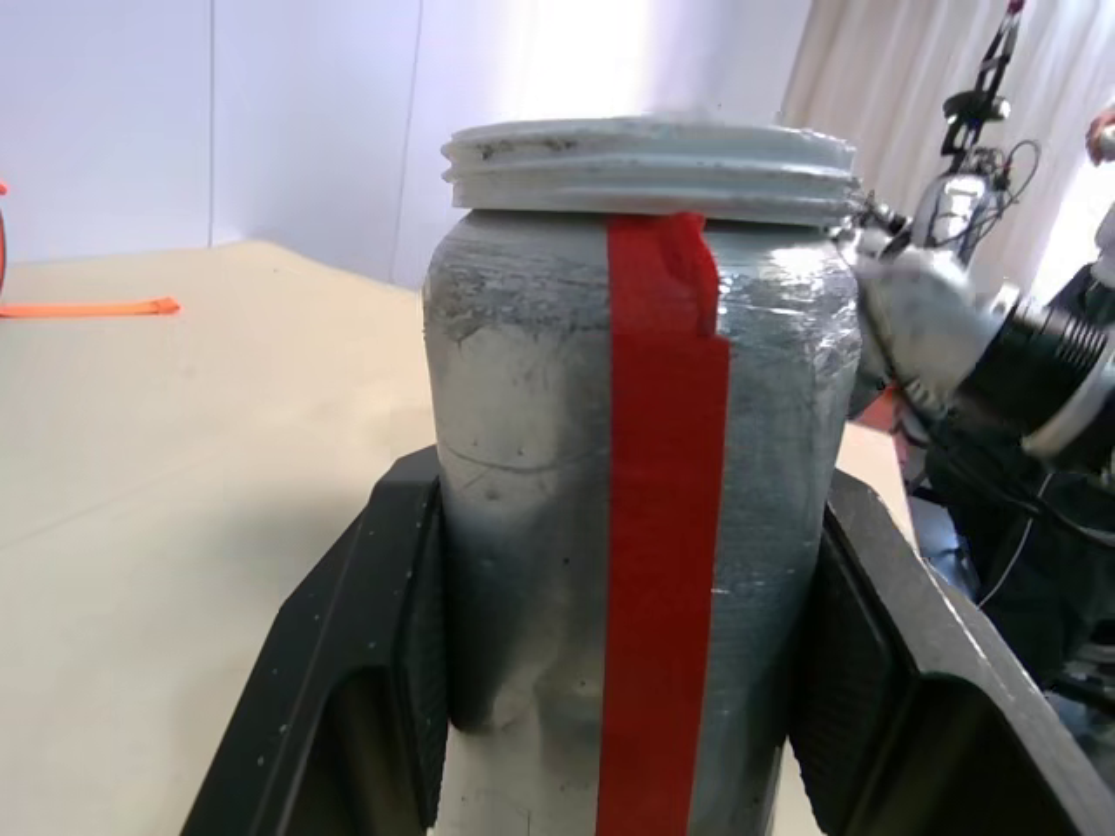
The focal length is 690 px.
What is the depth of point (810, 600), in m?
0.072
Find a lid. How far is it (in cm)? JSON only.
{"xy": [636, 164], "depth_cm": 6.0}
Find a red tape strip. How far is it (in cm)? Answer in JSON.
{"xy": [668, 349], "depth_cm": 5.8}
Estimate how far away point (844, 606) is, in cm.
6.6
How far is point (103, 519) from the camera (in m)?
0.314
